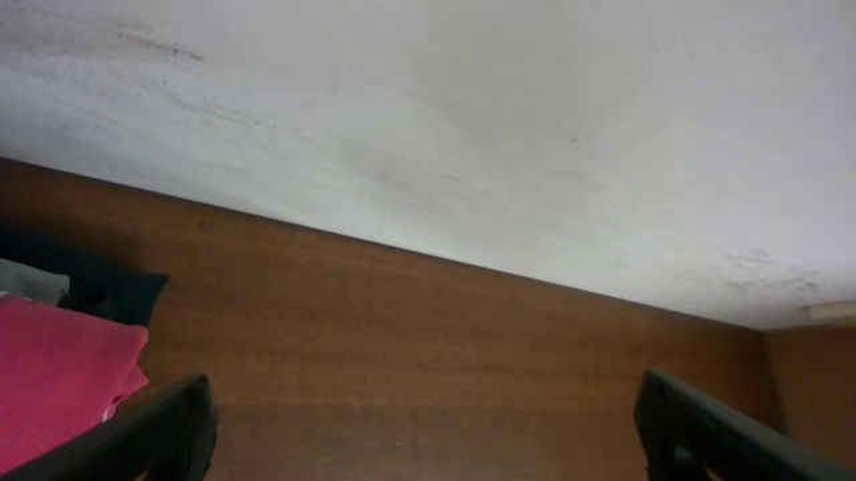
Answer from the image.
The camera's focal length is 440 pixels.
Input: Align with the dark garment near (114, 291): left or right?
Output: left
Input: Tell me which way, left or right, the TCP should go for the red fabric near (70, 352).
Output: left
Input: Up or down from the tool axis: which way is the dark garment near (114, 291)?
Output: down
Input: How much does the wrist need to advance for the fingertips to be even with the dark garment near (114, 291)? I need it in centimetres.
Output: 15.6 centimetres
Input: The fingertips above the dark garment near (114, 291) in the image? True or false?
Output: false
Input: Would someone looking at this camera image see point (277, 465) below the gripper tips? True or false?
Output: true
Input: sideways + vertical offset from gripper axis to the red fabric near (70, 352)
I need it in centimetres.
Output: 13.9 centimetres to the left / 4.0 centimetres down
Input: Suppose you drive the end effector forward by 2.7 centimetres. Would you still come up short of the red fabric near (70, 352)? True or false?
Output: true
